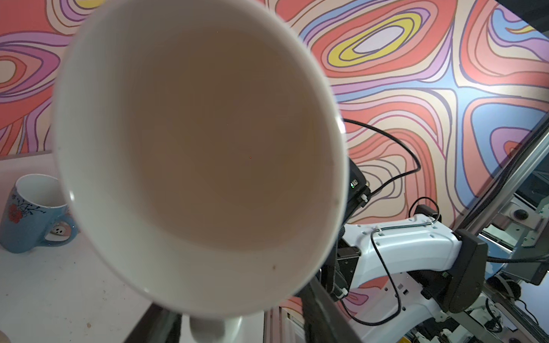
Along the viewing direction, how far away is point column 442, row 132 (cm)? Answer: Its depth is about 71 centimeters.
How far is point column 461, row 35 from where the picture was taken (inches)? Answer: The depth is 26 inches.
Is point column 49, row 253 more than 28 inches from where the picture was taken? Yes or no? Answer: No
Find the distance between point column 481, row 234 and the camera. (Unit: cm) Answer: That's 75 centimeters.
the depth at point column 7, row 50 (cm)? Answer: Depth: 41 centimeters.
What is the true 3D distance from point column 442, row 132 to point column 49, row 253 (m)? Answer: Around 0.91 meters, point to point.
